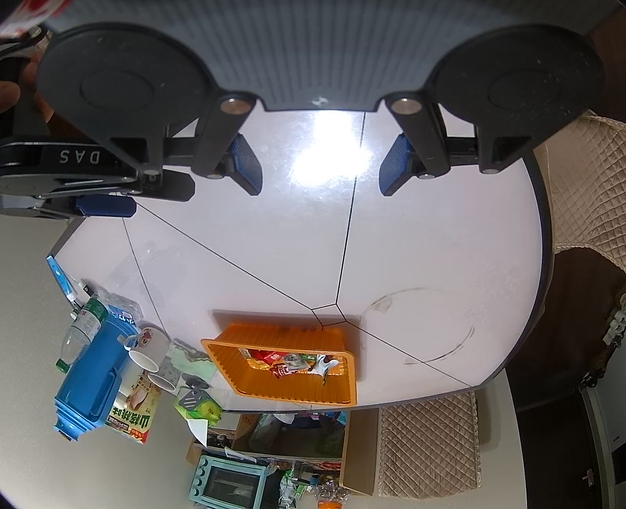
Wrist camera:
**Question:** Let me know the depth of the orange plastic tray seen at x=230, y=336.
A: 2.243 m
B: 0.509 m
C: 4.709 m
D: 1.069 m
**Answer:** B

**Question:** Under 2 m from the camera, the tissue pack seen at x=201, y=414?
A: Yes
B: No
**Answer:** A

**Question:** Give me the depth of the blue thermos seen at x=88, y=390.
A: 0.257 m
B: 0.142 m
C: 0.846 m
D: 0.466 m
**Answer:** D

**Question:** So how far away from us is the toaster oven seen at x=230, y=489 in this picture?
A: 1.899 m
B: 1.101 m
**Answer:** B

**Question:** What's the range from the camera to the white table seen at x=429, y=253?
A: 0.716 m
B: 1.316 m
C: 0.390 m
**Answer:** C

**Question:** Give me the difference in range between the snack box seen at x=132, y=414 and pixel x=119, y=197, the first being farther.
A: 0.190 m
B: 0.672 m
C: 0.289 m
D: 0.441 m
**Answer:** D

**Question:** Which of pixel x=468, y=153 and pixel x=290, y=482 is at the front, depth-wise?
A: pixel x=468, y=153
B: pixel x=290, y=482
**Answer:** A

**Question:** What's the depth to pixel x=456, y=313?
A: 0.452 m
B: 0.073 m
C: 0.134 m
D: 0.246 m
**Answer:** A

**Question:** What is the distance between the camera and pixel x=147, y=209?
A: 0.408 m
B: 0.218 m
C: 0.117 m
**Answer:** A

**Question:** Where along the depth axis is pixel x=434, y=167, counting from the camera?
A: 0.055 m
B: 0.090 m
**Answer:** B

